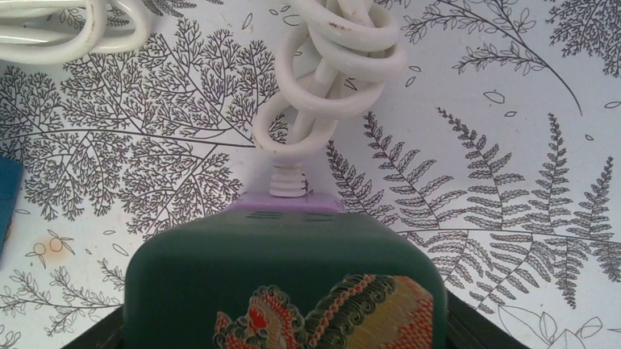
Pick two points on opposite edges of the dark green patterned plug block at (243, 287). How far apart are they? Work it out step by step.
Physical size ≈ 5.6 cm
Edge pixels: (126, 287), (443, 287)
Size in the image = 443 − 126 = 317 px
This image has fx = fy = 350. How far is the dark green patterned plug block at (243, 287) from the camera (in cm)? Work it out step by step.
Distance = focal length × physical size / size in the image = 350 × 5.6 / 317 = 6.2 cm
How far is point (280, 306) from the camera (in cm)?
5.9
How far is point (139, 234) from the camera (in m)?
0.16
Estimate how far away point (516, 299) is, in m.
0.14
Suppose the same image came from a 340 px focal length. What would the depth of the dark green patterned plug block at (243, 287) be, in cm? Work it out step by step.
Distance = focal length × physical size / size in the image = 340 × 5.6 / 317 = 6.0 cm
